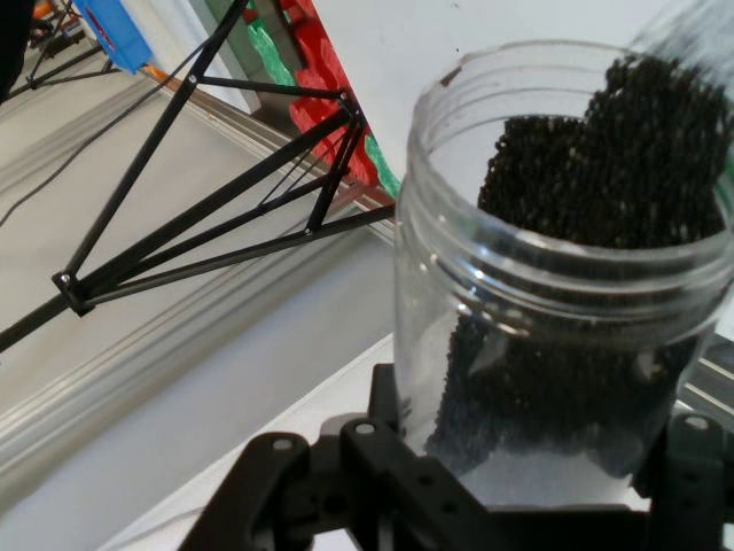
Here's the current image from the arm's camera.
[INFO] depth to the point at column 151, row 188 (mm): 1832
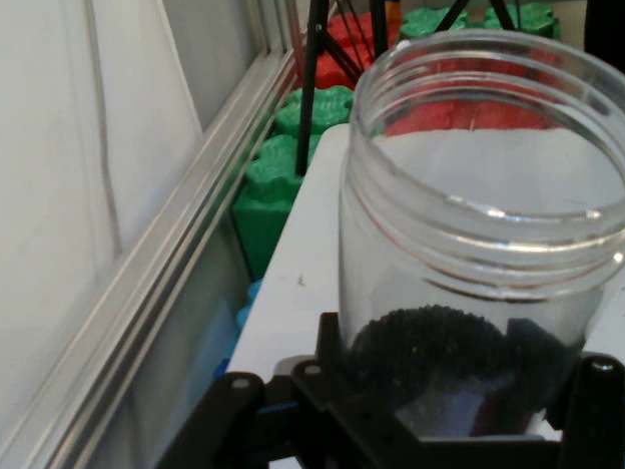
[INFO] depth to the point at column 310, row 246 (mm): 636
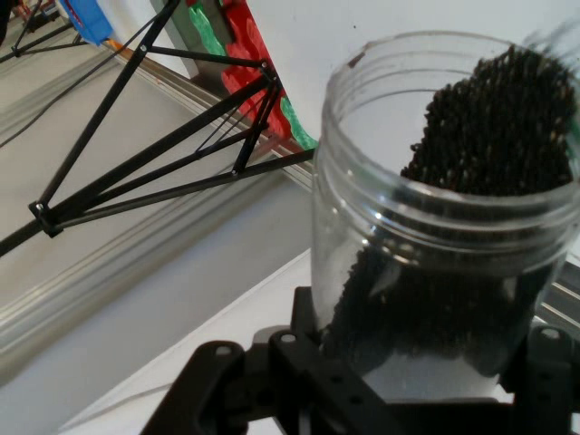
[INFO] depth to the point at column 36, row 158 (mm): 1908
